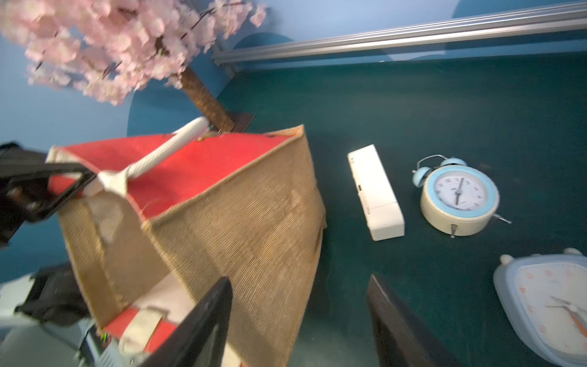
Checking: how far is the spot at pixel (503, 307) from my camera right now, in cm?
The camera is 24.8 centimeters from the spot at pixel (503, 307).
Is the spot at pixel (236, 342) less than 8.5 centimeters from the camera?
no
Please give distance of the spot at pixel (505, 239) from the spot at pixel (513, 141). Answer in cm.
Close to 17.5 centimeters.
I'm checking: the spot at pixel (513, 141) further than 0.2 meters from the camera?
yes
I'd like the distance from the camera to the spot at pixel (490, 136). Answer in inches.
Around 14.6 inches.
